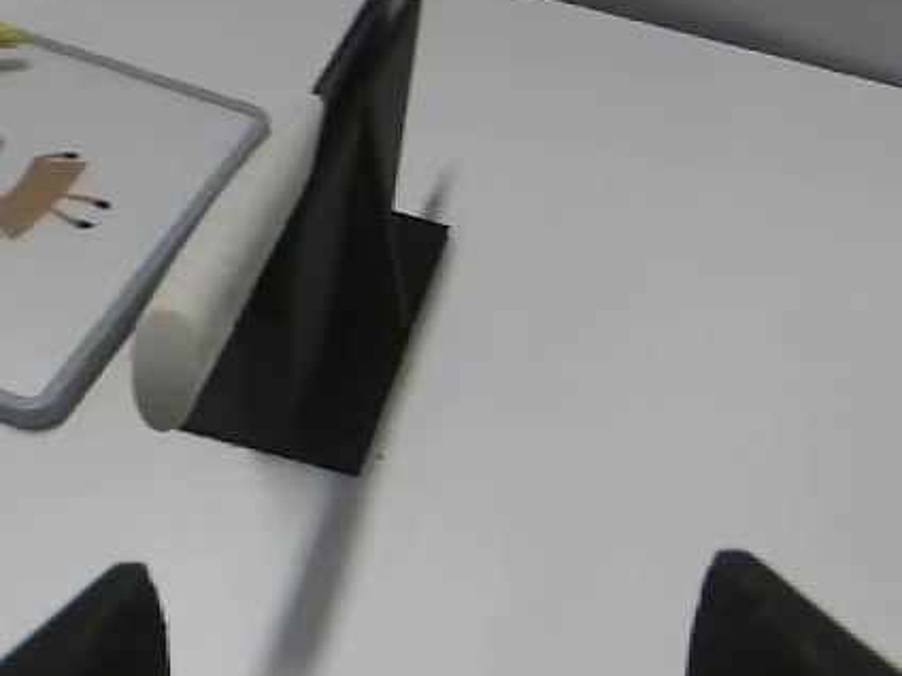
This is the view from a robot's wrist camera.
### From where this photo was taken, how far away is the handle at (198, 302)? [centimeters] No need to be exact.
26cm

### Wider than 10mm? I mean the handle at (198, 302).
Yep

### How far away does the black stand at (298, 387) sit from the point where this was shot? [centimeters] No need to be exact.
39cm

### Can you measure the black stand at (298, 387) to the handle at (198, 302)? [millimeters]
131mm

